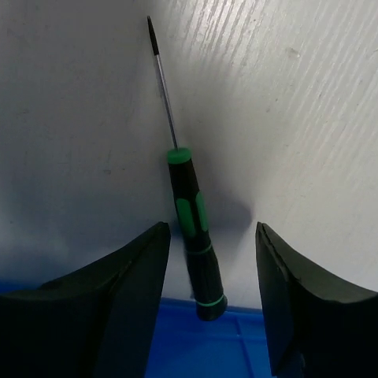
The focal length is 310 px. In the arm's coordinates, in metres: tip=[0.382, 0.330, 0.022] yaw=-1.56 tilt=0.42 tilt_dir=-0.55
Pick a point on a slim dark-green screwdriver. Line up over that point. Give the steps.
Slim dark-green screwdriver: at (189, 213)
Spot straight below the gripper: (211, 228)
Error right in the picture ≈ -0.010 m
Error up in the picture ≈ 0.014 m
Picture right, in the arm's axes = (cos(yaw), sin(yaw)) = (cos(-1.56), sin(-1.56)) = (0.011, -1.000)
Picture up, in the arm's axes = (-sin(yaw), cos(yaw)) = (1.000, 0.011)
Move = error right * picture right + error up * picture up = -0.010 * (0.011, -1.000) + 0.014 * (1.000, 0.011) = (0.014, 0.010) m
New position = tip + move = (0.382, 0.330) + (0.014, 0.010) = (0.396, 0.340) m
Length of the move = sqrt(0.014^2 + 0.010^2) = 0.017 m
Lined up before the move (within 0.02 m)? 0.017 < 0.02, so yes
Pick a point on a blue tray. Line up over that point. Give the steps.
Blue tray: at (209, 346)
Spot straight below the gripper: (211, 228)
Error right in the picture ≈ -0.006 m
Error up in the picture ≈ -0.068 m
Picture right, in the arm's axes = (cos(yaw), sin(yaw)) = (cos(-1.56), sin(-1.56)) = (0.011, -1.000)
Picture up, in the arm's axes = (-sin(yaw), cos(yaw)) = (1.000, 0.011)
Move = error right * picture right + error up * picture up = -0.006 * (0.011, -1.000) + (-0.068) * (1.000, 0.011) = (-0.068, 0.005) m
New position = tip + move = (0.382, 0.330) + (-0.068, 0.005) = (0.314, 0.335) m
Length of the move = sqrt((-0.068)^2 + 0.005^2) = 0.068 m
Lined up before the move (within 0.02 m)? 0.068 >= 0.02, so no
